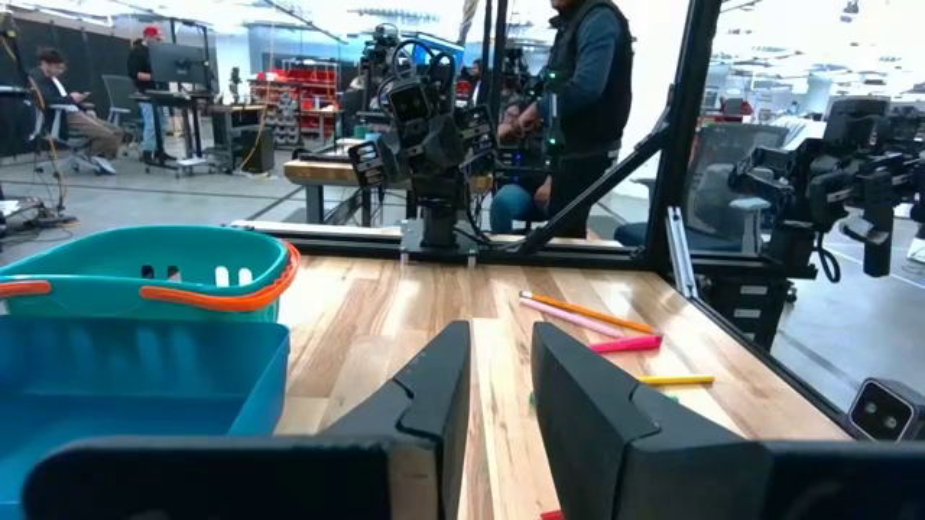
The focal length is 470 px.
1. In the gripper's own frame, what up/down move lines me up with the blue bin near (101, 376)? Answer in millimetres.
162 millimetres down
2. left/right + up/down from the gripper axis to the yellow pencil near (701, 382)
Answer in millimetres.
228 millimetres right and 218 millimetres down
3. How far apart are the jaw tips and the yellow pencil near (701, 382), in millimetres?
around 440 millimetres
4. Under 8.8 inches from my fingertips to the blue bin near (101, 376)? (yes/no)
no
